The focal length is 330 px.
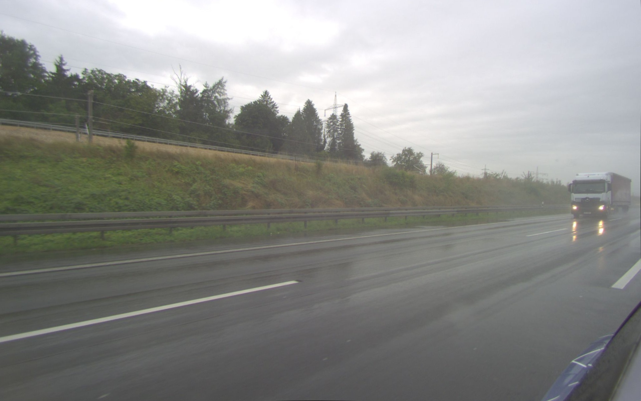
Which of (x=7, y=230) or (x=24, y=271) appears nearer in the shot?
(x=24, y=271)

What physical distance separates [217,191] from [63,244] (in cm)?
798

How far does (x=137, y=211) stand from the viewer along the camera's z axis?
1077 cm

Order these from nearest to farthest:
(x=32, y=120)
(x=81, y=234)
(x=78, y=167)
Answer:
(x=81, y=234)
(x=78, y=167)
(x=32, y=120)

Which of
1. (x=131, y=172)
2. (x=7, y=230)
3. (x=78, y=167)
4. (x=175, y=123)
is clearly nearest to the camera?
(x=7, y=230)

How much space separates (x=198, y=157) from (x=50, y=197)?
877cm

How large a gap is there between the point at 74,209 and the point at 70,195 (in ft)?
2.11

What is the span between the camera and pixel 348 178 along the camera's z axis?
25.1 m

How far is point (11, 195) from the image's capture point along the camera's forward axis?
11.2 meters

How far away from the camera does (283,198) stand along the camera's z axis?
1875cm

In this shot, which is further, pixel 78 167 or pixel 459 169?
pixel 459 169

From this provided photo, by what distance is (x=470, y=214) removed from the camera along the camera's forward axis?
25738mm

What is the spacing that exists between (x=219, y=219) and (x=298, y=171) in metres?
11.7

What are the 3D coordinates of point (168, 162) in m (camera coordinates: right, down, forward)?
(-7.89, -1.73, 17.71)

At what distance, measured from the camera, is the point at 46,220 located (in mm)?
11131

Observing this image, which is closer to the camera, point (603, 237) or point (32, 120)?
point (603, 237)

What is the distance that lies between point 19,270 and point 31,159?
10174 mm

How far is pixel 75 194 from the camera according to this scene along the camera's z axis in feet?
40.5

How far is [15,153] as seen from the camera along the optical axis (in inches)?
548

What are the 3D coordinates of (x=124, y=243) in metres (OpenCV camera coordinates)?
(-5.85, 1.36, 10.10)

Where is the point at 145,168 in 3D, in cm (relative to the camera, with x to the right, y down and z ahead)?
(-845, -135, 1640)

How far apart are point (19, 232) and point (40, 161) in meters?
7.13

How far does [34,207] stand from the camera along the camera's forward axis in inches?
449
